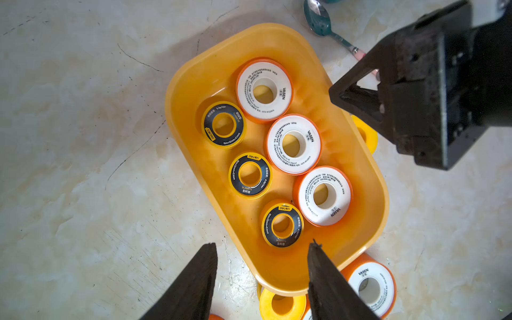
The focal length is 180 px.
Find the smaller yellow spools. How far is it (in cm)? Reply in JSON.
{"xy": [251, 191], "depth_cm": 21.5}
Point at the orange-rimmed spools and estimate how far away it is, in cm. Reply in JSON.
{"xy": [310, 138], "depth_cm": 22.0}
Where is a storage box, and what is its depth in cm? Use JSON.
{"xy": [188, 91], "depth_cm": 18.8}
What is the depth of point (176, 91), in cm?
17.1
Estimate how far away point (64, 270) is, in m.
0.207
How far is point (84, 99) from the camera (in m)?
0.215
